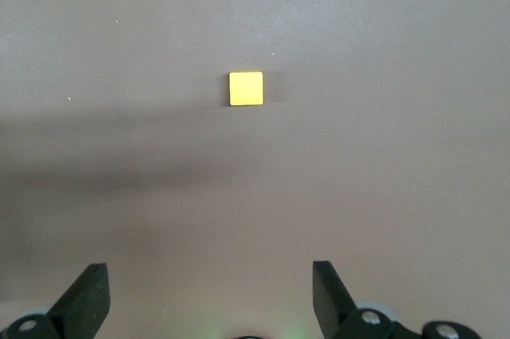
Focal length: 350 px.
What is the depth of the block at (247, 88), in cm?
54.6
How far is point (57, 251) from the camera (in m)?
0.661
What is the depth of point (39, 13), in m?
0.554
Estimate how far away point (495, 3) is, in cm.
53.6
